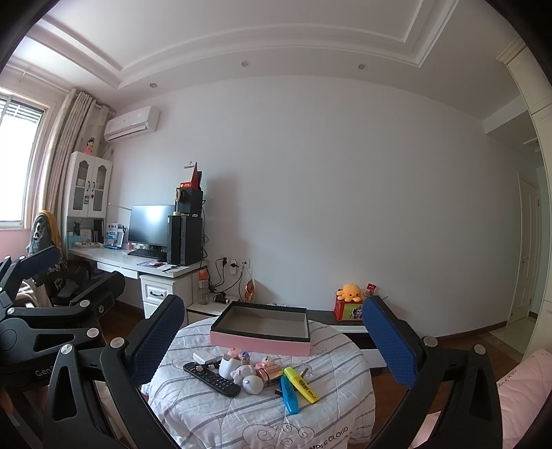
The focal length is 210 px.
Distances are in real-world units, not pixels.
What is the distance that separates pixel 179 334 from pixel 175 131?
1.99 meters

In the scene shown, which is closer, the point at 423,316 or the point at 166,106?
the point at 423,316

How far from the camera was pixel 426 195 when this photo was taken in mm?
1513

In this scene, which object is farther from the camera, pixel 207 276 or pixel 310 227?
pixel 310 227

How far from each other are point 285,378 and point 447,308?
2048mm

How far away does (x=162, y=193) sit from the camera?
1.82 meters

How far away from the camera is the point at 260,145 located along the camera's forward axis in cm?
169.8

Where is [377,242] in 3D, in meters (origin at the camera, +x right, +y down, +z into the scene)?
(0.854, 0.051, 1.574)

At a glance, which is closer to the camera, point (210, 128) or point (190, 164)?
point (190, 164)

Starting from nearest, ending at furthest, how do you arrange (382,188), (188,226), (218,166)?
(188,226) → (382,188) → (218,166)

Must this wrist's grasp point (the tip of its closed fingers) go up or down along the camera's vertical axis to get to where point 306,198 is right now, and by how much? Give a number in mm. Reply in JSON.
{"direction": "up", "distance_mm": 337}

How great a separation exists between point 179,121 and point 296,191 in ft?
4.66

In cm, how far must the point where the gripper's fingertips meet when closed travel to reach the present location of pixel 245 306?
66.8

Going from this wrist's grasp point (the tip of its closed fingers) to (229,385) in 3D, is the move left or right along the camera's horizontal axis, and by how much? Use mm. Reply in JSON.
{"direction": "left", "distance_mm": 88}

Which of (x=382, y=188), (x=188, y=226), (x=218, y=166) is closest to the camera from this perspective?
(x=188, y=226)

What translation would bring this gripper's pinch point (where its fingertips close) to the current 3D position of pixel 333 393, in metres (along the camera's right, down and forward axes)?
(0.130, 0.294, 0.218)

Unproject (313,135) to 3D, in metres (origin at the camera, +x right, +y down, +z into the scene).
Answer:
(0.357, -0.853, 1.640)

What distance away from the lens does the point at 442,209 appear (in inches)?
58.51

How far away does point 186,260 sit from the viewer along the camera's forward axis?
1.44 m

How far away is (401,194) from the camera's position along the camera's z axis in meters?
1.55

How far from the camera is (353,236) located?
1599 millimetres

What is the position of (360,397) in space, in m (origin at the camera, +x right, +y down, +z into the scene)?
(0.186, 0.335, 0.323)

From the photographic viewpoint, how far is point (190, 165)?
1.52 m

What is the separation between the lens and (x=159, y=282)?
1.23 metres

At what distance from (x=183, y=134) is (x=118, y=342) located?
7.164 feet

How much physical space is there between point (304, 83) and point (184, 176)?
4.652ft

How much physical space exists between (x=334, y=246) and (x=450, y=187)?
1.36m
